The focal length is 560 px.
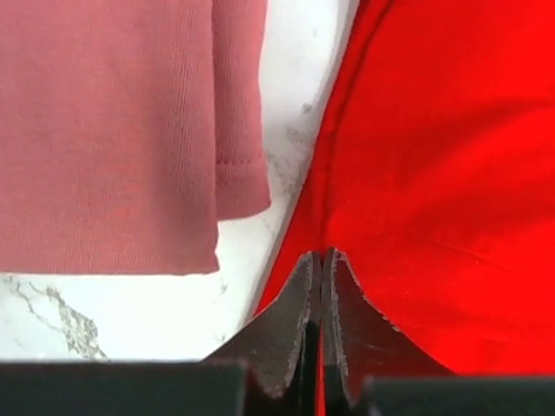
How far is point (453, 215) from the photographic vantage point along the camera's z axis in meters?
0.202

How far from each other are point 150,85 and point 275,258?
0.090 meters

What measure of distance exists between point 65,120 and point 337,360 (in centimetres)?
8.4

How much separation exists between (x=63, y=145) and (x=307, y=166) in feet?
0.280

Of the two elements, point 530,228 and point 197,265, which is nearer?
point 197,265

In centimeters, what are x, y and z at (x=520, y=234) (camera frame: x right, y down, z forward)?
(9.4, 1.0, 20.7)

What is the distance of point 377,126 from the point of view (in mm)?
187

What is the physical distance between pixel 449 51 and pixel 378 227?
0.066 m

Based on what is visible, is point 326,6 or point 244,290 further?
point 244,290

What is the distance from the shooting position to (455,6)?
7.05 inches

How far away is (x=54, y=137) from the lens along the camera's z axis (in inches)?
5.07

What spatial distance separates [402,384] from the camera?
0.033m

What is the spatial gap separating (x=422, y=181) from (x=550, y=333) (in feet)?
0.302

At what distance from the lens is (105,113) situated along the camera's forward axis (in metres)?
0.129

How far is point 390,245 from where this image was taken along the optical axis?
7.98 inches

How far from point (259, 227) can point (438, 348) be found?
0.293 ft

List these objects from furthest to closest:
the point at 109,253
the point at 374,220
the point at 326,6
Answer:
the point at 374,220 > the point at 326,6 > the point at 109,253

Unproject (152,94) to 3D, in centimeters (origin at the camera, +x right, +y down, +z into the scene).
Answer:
(-2.8, -2.6, 12.9)

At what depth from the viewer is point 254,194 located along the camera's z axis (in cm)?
16.1

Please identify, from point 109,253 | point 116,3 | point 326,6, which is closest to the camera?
point 116,3

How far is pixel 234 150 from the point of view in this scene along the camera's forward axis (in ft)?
0.495

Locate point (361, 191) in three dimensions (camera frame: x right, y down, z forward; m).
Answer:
(0.030, -0.006, 0.194)

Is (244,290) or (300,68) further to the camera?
(244,290)
